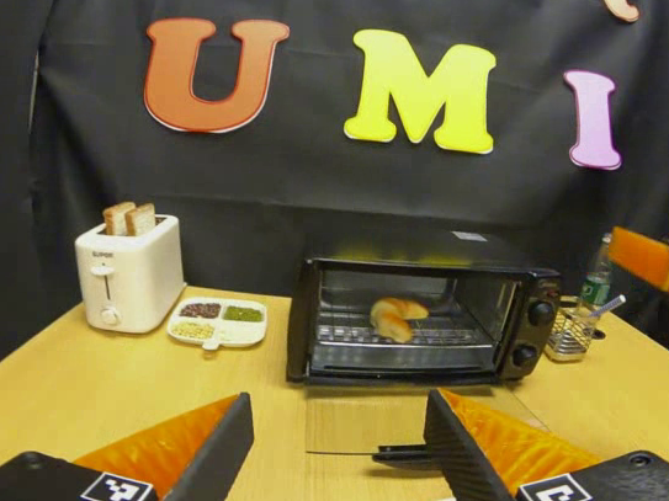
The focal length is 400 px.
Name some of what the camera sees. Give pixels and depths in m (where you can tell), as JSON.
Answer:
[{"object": "small dish", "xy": [217, 321], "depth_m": 0.571}, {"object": "tabletop", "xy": [58, 395], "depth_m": 0.342}, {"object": "croissant", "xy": [396, 318], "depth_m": 0.448}, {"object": "white toaster", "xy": [127, 271], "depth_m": 0.478}, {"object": "wire holder", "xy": [571, 335]}]

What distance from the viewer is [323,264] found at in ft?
1.325

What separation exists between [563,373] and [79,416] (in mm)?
625

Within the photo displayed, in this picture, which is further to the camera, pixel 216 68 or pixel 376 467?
pixel 216 68

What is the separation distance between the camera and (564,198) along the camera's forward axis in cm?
80.7

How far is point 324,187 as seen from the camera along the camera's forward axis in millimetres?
771

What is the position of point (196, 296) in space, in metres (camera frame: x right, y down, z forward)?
(-0.255, 0.097, 0.693)

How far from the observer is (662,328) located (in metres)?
0.824

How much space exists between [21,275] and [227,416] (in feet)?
2.679

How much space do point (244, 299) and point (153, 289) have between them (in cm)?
21.7

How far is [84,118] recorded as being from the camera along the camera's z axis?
2.153 feet

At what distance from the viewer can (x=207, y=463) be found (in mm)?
97

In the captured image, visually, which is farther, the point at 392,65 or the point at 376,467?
the point at 392,65

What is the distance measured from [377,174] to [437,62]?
0.313 metres

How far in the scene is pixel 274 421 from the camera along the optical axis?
0.384 metres

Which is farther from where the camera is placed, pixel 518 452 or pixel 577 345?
pixel 577 345

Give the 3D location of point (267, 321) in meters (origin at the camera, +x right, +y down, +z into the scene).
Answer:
(-0.106, 0.129, 0.611)

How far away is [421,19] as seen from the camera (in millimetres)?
701
